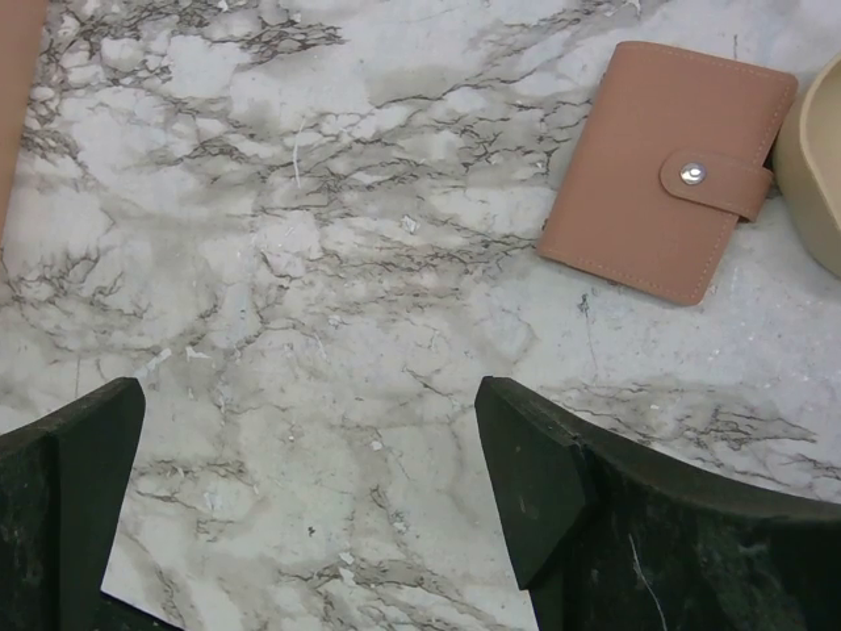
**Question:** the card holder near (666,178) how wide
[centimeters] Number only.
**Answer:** 8.0

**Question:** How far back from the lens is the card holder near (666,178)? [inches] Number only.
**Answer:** 9.7

